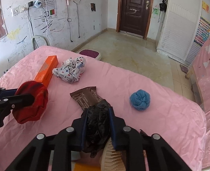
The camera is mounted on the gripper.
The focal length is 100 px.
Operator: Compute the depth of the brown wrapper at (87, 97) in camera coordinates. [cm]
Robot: 15 cm
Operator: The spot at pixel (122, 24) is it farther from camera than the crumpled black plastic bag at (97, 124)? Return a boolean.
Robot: true
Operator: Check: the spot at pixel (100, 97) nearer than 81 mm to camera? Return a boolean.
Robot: false
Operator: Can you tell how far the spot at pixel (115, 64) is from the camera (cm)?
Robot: 149 cm
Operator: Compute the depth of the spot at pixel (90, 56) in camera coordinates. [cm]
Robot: 137 cm
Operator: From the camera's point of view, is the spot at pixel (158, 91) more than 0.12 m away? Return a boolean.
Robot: true
